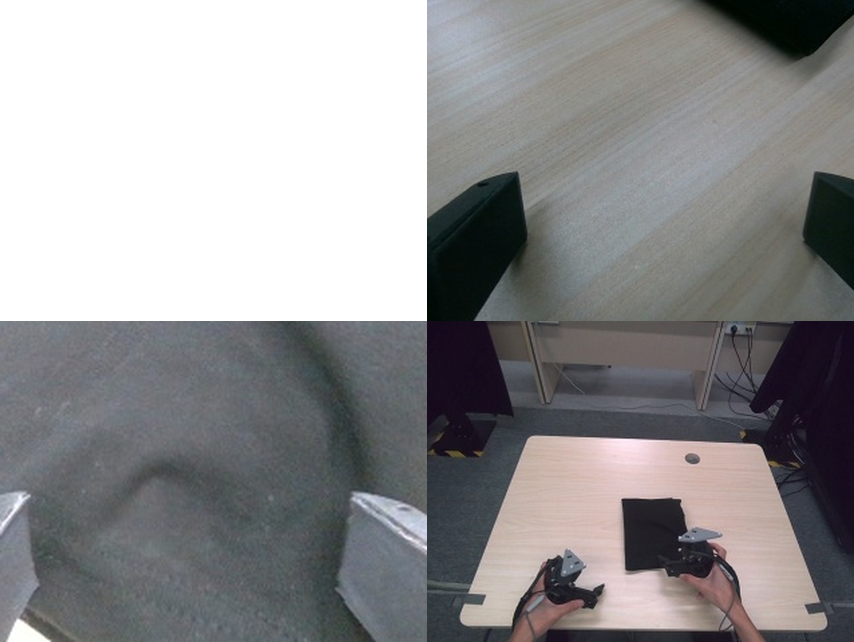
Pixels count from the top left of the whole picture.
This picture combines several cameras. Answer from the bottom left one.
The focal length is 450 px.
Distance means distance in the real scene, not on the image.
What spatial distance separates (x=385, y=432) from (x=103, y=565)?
7.6cm

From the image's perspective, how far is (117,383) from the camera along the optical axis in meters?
0.124

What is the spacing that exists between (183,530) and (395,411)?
0.061 meters

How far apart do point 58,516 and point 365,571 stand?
0.069 meters

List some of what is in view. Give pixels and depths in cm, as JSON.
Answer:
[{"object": "bulging cloth", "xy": [201, 397], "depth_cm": 12.4}]

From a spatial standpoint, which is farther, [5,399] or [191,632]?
[5,399]

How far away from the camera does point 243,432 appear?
4.75 inches

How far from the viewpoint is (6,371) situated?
12.1cm

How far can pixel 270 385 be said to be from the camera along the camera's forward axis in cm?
12.8

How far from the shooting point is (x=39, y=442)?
0.113m

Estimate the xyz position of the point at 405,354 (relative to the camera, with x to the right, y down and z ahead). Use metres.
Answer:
(0.049, -0.033, 0.124)

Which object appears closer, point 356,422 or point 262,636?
point 262,636

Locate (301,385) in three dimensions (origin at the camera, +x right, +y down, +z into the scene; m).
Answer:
(0.023, -0.026, 0.128)

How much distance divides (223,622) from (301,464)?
0.046 m

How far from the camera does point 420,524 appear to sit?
85 millimetres

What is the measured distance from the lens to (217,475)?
115 millimetres

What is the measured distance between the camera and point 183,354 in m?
0.130

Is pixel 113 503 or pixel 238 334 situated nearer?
pixel 113 503
